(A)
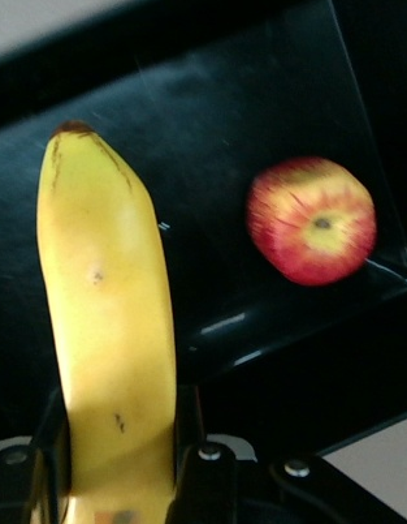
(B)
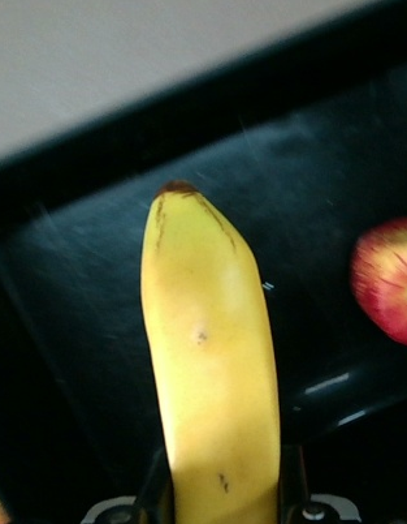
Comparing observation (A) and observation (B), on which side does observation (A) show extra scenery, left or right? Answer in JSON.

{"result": "right"}

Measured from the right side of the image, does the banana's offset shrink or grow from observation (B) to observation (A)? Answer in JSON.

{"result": "grow"}

